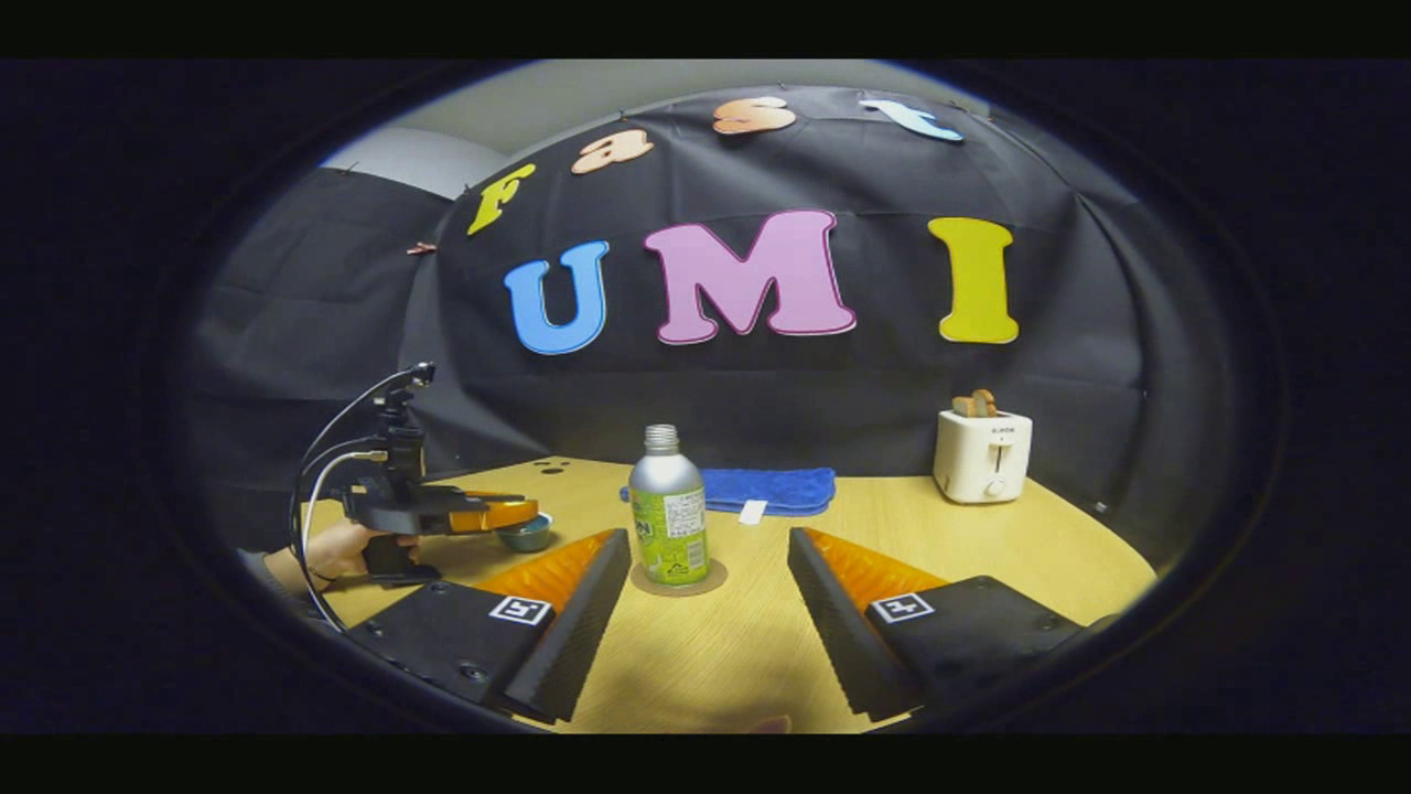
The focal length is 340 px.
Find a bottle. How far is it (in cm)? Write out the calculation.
Pixel: (664, 483)
Edges: (631, 509), (704, 501)
Span in pixels = √((704 − 631)² + (509 − 501)²) = 73 px
Real span ≈ 6.3 cm
Distance = focal length × real span ÷ span in pixels = 340 × 6.3 ÷ 73 = 29.3 cm
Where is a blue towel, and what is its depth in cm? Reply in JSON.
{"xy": [796, 489], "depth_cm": 52.6}
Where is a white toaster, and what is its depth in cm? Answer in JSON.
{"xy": [982, 442], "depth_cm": 33.9}
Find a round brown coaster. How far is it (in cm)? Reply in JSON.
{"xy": [718, 575], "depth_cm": 31.5}
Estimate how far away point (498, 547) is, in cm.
35.1
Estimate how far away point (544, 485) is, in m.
0.64
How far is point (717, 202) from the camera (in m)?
0.48
